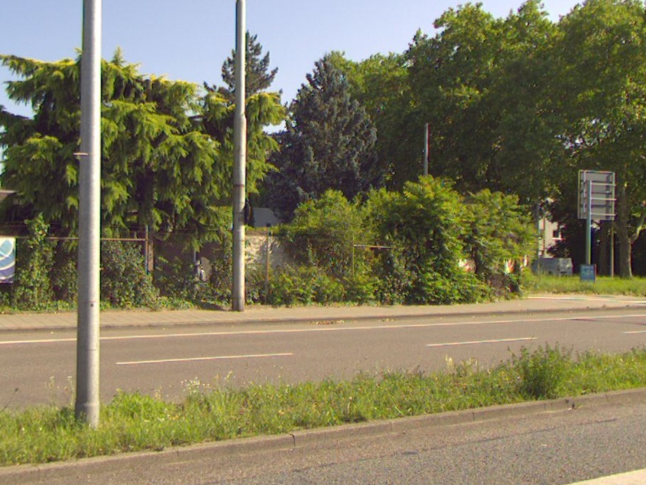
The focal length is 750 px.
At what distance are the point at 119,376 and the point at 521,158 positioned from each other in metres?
44.1

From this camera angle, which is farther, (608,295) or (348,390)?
(608,295)

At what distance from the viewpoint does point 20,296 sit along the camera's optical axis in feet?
54.2

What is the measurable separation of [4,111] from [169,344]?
10082mm

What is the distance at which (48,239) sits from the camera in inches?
683

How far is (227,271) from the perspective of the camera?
1987 cm

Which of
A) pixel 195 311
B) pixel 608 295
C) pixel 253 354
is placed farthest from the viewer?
pixel 608 295

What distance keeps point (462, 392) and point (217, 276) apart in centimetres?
1354

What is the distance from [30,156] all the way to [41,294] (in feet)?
10.3

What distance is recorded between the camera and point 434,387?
779 centimetres

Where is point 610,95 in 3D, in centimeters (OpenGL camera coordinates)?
(1743, 876, -5022)

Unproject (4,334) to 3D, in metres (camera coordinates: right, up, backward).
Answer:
(-6.00, -1.67, -13.45)

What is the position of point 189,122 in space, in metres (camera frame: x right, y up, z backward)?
(-3.63, 3.14, -20.11)

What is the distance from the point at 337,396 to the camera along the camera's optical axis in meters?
7.03

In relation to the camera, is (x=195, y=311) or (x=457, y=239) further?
(x=457, y=239)

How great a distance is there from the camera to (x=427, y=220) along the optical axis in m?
25.1

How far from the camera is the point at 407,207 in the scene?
82.7ft

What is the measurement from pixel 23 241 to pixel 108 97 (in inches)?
168

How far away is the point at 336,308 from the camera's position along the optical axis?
21.0 m

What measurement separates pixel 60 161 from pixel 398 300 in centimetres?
1178

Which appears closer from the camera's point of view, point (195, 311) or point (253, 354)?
point (253, 354)

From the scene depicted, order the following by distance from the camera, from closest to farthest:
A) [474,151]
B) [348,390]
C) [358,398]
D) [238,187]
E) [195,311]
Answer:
[358,398]
[348,390]
[195,311]
[238,187]
[474,151]

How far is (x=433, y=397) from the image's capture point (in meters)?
7.33
